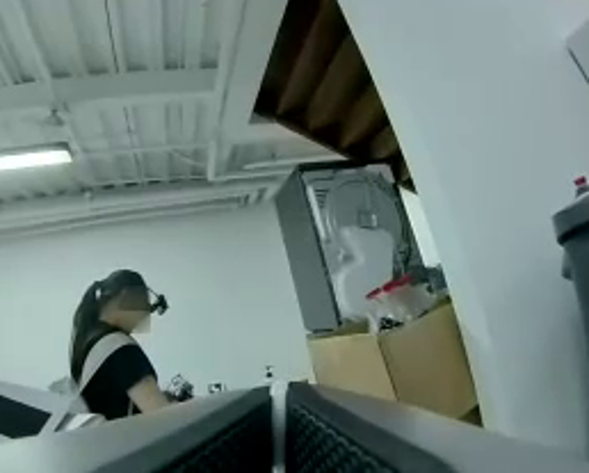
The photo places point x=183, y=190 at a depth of 2.92 meters.
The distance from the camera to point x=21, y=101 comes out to 1.58 meters.
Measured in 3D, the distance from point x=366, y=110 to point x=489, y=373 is 1.74 meters.
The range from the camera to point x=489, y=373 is 0.68 meters.
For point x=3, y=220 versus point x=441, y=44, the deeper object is point x=3, y=220.
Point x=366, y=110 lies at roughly 2.04 meters from the camera.
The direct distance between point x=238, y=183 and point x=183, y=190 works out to 0.49 meters.
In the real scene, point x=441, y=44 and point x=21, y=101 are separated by 2.12 meters, point to point.
